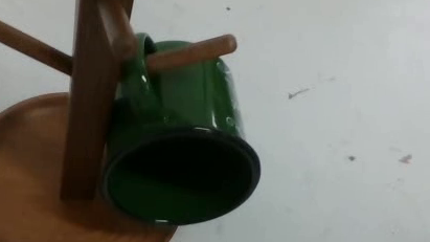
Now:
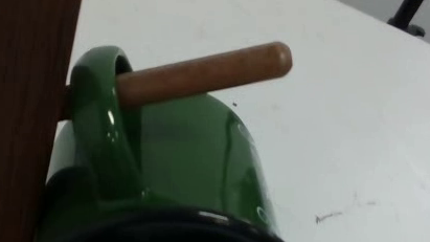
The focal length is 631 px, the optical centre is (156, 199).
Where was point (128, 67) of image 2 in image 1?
[152, 46]
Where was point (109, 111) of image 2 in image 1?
[142, 76]
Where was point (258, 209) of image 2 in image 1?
[227, 118]
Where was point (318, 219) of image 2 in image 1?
[291, 96]
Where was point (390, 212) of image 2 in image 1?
[346, 85]
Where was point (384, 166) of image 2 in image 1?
[345, 47]
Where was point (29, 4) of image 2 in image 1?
[103, 40]
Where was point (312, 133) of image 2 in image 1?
[289, 26]
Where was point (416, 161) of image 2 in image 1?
[372, 40]
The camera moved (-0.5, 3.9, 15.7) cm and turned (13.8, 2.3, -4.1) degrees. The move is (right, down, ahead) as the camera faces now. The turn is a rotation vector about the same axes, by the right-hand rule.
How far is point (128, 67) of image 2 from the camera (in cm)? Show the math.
Match in image 1: (152, 46)
Lens distortion: small
Corrected for the turn = (152, 46) rotated by (-13.8, -2.3, 4.1) degrees = (132, 200)
Shift in y = 200 - 67 = 133 px
Pixels from centre = 200 - 199 = 1 px
Depth = (focal length × move down - pixels from centre × move ahead) / shift = (631 × 3.9 - 1 × 15.7) / 133 = (2460.9 - 15.7) / 133 = 2445.2 / 133 = 18.4 cm
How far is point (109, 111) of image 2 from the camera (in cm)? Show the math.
Match in image 1: (142, 76)
Lens distortion: small
Corrected for the turn = (142, 76) rotated by (-13.8, -2.3, 4.1) degrees = (120, 228)
Shift in y = 228 - 111 = 117 px
Pixels from centre = 228 - 199 = 29 px
Depth = (focal length × move down - pixels from centre × move ahead) / shift = (631 × 3.9 - 29 × 15.7) / 117 = (2460.9 - 455.3) / 117 = 2005.6 / 117 = 17.1 cm
